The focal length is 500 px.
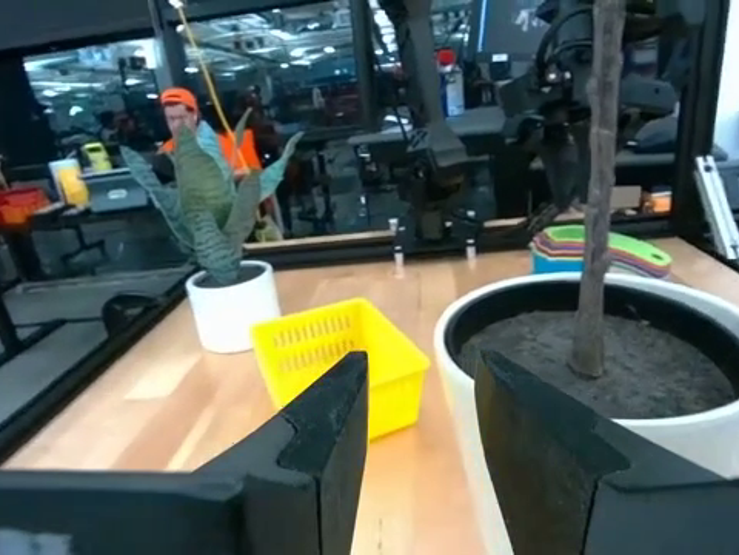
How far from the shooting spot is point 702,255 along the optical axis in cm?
63.4

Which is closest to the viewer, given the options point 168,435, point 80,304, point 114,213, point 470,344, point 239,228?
point 470,344

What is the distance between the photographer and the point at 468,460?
21.4cm

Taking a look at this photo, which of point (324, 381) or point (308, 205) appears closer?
point (324, 381)

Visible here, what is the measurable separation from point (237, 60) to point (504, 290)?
140.04 inches

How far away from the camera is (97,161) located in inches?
88.82

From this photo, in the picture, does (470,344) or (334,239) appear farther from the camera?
(334,239)

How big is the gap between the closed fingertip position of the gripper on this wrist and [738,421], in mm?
114

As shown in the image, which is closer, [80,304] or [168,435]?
[168,435]

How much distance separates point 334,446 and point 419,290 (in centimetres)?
58.4

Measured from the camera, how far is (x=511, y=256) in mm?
721

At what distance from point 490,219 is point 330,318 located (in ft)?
2.244

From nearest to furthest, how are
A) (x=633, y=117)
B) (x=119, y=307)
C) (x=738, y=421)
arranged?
(x=738, y=421) < (x=633, y=117) < (x=119, y=307)

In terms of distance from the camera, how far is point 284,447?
0.064 metres

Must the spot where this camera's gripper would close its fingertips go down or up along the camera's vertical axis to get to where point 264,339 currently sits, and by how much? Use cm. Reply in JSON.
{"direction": "down", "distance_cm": 3.7}

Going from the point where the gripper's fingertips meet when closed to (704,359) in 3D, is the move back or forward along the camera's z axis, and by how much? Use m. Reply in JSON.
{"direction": "forward", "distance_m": 0.101}

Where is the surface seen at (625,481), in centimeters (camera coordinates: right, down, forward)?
(2.9, 2.3, 5.5)

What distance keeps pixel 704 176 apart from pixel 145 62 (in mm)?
3746

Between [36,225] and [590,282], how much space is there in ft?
8.051

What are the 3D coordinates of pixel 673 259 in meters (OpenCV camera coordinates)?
(0.389, -0.023, 0.631)

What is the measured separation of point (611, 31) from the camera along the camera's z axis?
168 millimetres

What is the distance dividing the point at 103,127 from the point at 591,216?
158.73 inches

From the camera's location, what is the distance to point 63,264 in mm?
3669

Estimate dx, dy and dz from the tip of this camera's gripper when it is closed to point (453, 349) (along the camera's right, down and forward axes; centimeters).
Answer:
(2.8, 1.3, 12.0)

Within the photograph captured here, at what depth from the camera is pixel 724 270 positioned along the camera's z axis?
1.905 feet

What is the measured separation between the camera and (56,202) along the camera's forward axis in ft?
7.474

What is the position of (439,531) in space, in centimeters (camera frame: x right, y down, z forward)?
(4.1, 14.9, 29.0)
